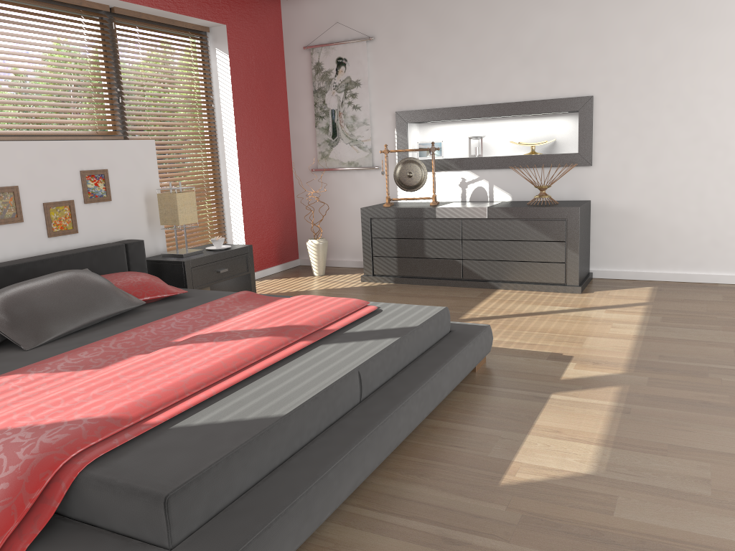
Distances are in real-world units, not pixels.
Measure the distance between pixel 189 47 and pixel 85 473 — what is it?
13.6 feet

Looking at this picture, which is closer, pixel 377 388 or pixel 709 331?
pixel 377 388

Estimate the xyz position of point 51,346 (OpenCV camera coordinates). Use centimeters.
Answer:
(-133, 30, 267)

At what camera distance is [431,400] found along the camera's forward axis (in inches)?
95.2

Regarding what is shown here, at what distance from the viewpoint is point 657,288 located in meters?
4.48

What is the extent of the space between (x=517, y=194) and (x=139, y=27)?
10.1 ft

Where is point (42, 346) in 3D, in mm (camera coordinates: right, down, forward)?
(-1367, 301, 2679)

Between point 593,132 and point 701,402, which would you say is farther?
point 593,132

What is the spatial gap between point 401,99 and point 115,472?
4.41m

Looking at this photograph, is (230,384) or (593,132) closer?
(230,384)

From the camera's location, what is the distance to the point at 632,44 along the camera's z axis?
4.52 meters

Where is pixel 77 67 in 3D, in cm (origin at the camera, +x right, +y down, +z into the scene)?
(-187, -135, 411)

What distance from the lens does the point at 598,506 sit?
1853 mm

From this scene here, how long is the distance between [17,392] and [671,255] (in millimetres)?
4284

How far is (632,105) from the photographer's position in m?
4.59

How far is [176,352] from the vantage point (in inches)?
91.6

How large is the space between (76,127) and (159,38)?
1111 millimetres

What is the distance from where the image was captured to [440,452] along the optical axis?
87.9 inches

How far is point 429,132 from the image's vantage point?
559 centimetres

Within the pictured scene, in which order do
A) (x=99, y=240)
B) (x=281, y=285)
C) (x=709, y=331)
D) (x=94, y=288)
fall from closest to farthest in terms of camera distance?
(x=94, y=288)
(x=709, y=331)
(x=99, y=240)
(x=281, y=285)

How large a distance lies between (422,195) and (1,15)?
3.25 m

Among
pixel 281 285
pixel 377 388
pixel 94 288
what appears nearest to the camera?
pixel 377 388

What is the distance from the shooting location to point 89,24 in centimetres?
417
